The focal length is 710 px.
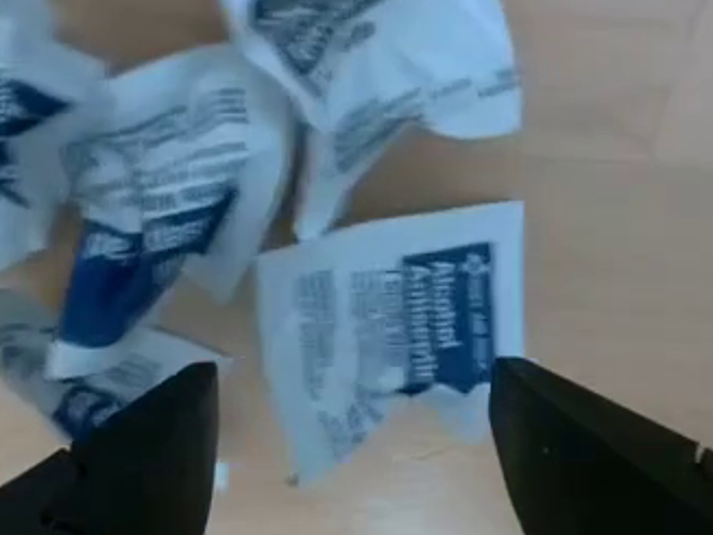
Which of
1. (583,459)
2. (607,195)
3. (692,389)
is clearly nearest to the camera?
(583,459)

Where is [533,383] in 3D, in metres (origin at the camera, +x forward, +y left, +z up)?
(0.096, -0.023, -0.015)

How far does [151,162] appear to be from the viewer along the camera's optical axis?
9.6cm

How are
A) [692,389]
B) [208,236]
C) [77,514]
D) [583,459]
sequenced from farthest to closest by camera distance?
[692,389], [208,236], [583,459], [77,514]

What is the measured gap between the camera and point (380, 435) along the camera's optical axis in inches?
5.65

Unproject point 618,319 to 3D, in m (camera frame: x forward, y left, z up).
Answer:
(0.141, -0.050, -0.010)

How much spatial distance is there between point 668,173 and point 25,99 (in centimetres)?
10.4

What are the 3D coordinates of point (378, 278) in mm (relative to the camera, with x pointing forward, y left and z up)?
(118, -3, -2)

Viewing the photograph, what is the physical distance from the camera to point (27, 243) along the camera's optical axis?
101 mm

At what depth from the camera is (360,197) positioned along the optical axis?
0.117 m

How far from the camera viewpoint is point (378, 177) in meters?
0.116

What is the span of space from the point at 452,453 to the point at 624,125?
0.073 meters

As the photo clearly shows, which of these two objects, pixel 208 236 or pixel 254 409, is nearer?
pixel 208 236

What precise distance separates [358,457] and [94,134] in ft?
0.281

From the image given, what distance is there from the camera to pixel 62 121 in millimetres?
87

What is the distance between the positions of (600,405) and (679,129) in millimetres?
58

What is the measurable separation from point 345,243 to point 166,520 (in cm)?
5.3

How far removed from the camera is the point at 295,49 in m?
0.097

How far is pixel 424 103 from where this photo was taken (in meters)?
0.105

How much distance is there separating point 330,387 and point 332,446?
11mm

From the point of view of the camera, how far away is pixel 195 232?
0.100 metres

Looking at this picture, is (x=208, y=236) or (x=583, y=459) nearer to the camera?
(x=583, y=459)

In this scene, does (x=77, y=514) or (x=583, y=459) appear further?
(x=583, y=459)
